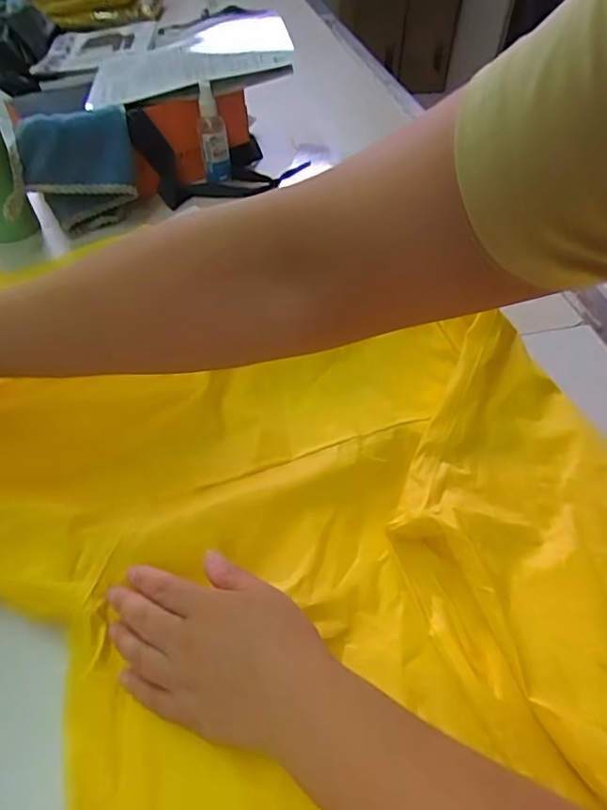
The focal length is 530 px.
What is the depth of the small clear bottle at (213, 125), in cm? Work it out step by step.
Edges: (206, 80), (219, 181)
Real size ≈ 14.1 cm
Size in the image = √((219 - 206)² + (181 - 80)²) = 102 px
Distance = focal length · real size / size in the image = 530 · 14.1 / 102 = 73.3 cm
